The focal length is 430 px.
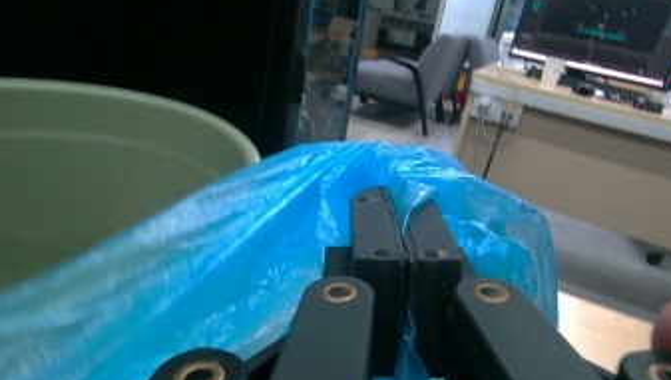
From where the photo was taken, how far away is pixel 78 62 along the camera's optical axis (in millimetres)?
1252

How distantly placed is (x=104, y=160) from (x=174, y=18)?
131.0 centimetres

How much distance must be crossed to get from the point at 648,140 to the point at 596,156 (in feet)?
0.50

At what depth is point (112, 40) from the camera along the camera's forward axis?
1.31m

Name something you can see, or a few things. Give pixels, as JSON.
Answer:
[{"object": "bag", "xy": [180, 259]}]

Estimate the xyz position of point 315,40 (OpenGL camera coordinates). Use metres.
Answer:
(-0.072, 0.563, -1.648)

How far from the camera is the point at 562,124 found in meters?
1.44

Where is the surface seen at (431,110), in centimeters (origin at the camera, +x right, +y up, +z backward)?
(84.3, 69.8, -378.0)

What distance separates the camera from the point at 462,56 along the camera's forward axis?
358.7 cm

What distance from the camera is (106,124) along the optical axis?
0.907ft

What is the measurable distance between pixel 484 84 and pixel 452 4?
3.47 meters

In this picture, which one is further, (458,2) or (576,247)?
(458,2)

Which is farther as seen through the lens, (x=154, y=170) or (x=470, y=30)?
(x=470, y=30)

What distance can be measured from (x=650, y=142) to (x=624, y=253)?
0.95m

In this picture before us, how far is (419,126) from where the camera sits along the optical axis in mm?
3515

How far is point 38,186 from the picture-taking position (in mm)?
277

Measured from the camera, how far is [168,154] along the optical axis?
0.28 meters

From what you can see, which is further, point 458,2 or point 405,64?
point 458,2
